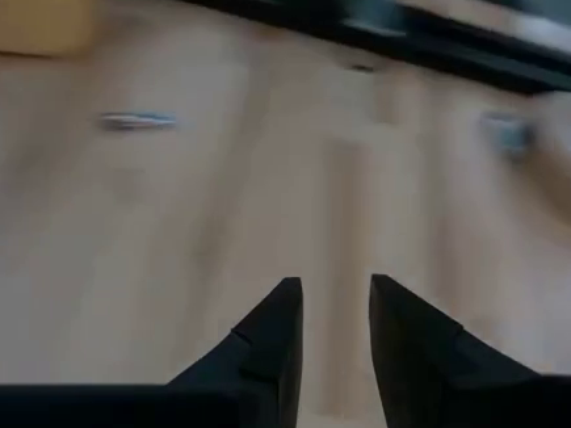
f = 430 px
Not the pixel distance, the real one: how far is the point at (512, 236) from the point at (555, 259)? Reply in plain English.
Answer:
The actual distance between the point at (512, 236) and the point at (555, 259) is close to 1.3 in.
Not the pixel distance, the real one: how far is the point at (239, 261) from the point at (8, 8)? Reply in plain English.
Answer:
The actual distance between the point at (239, 261) and the point at (8, 8) is close to 8.5 in.
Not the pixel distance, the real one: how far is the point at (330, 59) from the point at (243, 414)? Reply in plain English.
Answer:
The actual distance between the point at (330, 59) and the point at (243, 414) is close to 15.3 in.
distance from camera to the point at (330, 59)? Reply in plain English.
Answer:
The picture puts the point at (330, 59) at a depth of 15.5 in.
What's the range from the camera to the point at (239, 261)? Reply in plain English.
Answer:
Seen from the camera, the point at (239, 261) lies at a depth of 9.8 in.
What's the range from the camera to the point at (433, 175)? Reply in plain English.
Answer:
The point at (433, 175) has a depth from the camera of 13.0 in.
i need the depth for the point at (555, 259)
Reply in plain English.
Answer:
The distance between the lens and the point at (555, 259) is 12.0 in.
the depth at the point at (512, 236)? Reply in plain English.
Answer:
The z-distance from the camera to the point at (512, 236) is 12.1 in.
